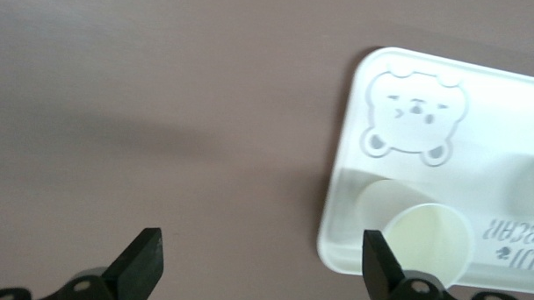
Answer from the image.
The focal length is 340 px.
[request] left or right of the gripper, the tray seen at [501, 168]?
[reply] right
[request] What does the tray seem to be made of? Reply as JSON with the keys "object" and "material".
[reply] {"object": "tray", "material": "plastic"}
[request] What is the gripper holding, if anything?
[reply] Nothing that can be seen between its fingers
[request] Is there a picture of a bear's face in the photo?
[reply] Yes, there is an outline of a bear's face.
